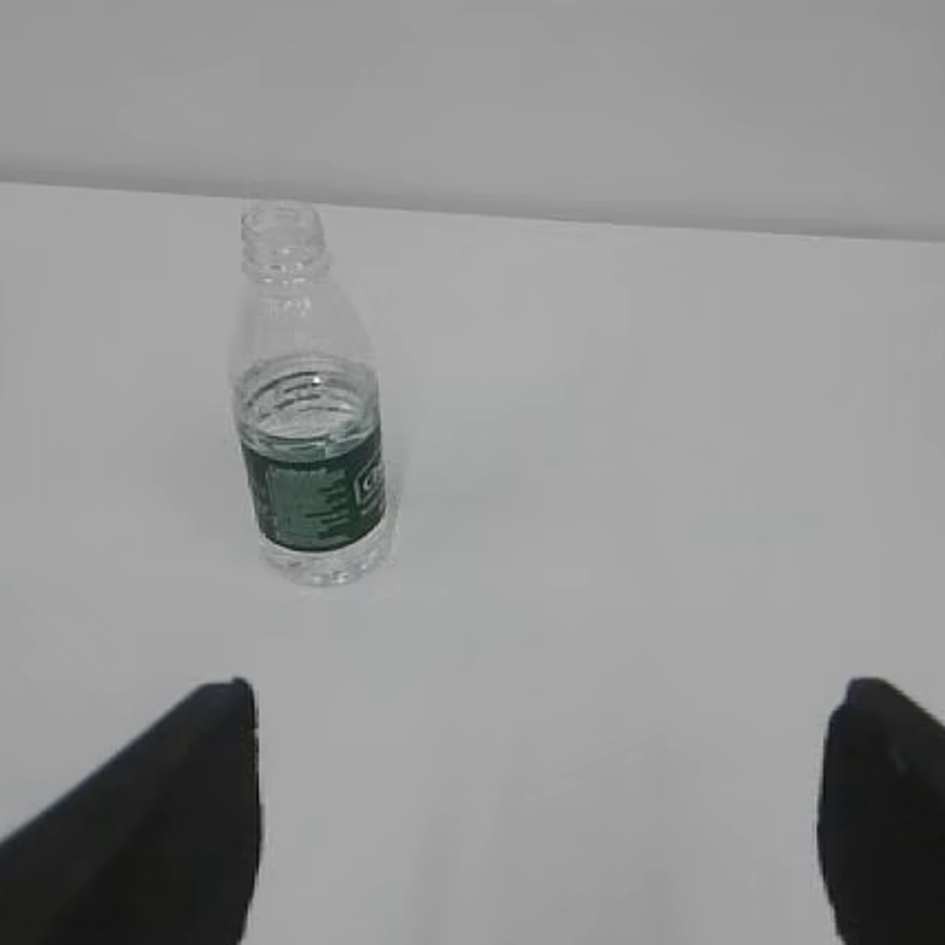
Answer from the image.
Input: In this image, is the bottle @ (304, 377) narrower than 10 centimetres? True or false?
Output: True
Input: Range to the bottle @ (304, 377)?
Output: 43.3 centimetres
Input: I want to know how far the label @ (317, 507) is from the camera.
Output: 46.3 centimetres
